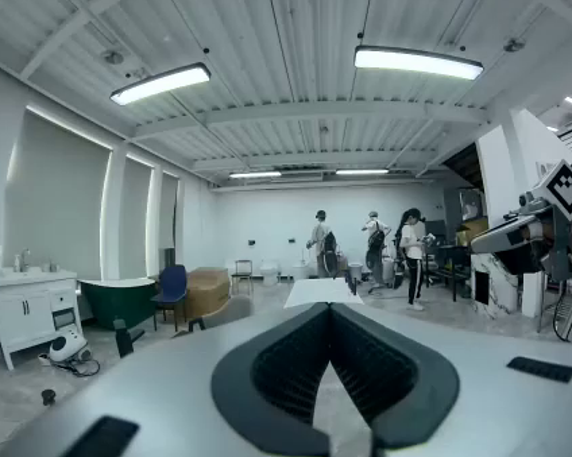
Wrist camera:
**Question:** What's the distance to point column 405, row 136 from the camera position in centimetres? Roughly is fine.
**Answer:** The depth of point column 405, row 136 is 312 cm.

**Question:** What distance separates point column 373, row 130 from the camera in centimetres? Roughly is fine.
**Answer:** Point column 373, row 130 lies at roughly 301 cm from the camera.

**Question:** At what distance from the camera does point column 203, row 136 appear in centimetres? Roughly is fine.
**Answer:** From the lens, point column 203, row 136 is about 346 cm away.

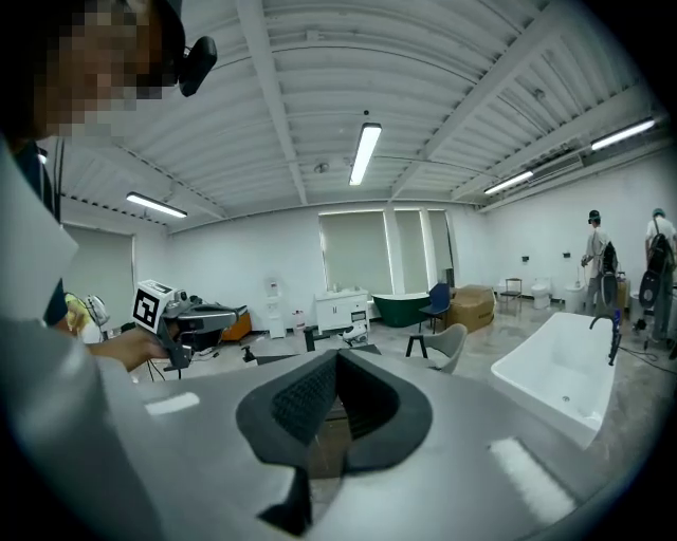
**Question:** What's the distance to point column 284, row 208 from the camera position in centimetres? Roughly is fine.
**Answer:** The depth of point column 284, row 208 is 326 cm.

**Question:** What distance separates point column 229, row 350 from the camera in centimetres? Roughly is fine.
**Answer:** Point column 229, row 350 lies at roughly 252 cm from the camera.

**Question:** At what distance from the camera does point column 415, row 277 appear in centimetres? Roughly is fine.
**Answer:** From the lens, point column 415, row 277 is about 385 cm away.

